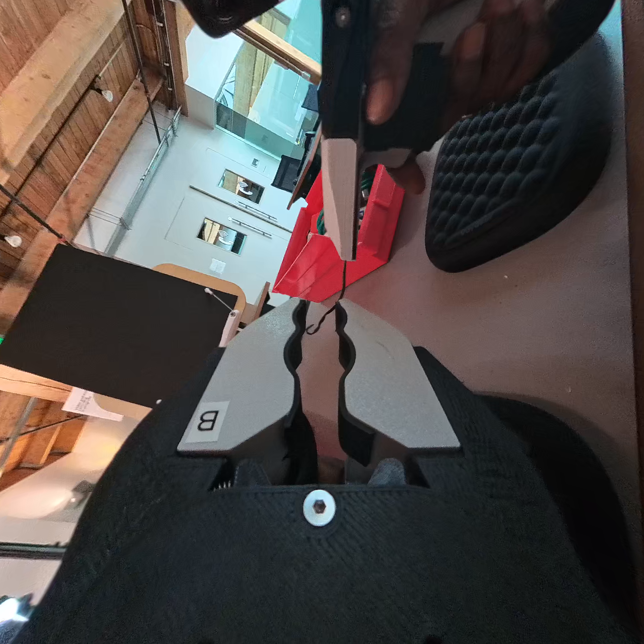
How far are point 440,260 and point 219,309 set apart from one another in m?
0.520

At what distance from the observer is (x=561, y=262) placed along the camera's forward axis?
147 millimetres

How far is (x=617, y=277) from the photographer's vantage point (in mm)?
122

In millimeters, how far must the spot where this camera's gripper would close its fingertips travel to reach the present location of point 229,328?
503

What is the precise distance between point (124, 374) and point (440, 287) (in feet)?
2.096

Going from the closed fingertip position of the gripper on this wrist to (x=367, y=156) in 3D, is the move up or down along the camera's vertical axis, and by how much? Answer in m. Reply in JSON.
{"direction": "up", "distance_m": 0.073}

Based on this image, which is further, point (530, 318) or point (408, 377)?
point (530, 318)

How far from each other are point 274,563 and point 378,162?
161 millimetres

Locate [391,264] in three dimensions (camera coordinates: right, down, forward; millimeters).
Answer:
(86, -71, 333)

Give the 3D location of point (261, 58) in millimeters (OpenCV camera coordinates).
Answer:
(-1090, -4712, 4838)

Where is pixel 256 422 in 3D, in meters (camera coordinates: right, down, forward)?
(-0.017, 0.026, 0.069)

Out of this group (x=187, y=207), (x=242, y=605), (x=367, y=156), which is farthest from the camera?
(x=187, y=207)

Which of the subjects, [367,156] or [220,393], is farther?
[367,156]

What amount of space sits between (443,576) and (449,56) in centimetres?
17.2

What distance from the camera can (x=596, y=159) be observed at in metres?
0.142

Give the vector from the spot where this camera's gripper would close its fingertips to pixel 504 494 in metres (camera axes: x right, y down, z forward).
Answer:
(0.038, 0.045, -0.089)

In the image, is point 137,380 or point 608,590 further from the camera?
point 137,380

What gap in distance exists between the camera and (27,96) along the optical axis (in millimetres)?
2546

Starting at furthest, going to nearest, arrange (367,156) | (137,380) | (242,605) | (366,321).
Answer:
(137,380) > (367,156) > (366,321) > (242,605)

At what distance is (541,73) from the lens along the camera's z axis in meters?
0.125

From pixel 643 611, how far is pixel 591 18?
8.59 inches

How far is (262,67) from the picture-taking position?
4916 mm

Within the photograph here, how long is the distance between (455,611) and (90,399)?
310.4 centimetres

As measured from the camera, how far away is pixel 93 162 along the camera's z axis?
148.59 inches

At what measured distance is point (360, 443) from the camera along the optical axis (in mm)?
70

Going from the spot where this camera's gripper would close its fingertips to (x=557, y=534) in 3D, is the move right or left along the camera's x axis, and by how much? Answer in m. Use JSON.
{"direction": "right", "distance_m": 0.043}

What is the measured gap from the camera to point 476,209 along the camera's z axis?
19.4 cm
